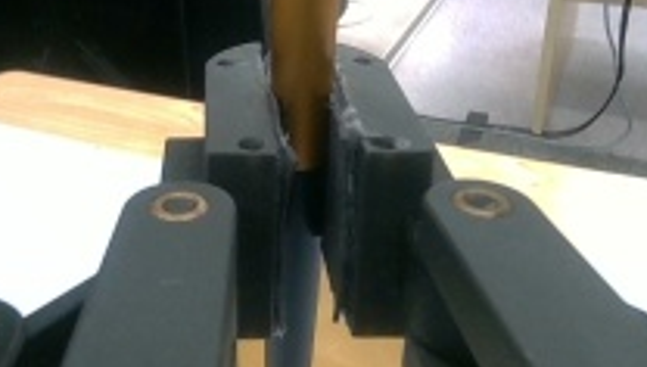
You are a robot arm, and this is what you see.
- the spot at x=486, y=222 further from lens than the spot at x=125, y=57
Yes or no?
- no
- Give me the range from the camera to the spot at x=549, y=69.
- ~1.59 m
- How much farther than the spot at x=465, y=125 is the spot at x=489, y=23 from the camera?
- ~0.47 m
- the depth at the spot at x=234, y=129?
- ~0.09 m
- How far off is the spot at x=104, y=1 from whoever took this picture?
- ~1.41 m
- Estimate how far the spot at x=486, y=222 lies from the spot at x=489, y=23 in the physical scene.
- ~2.26 m
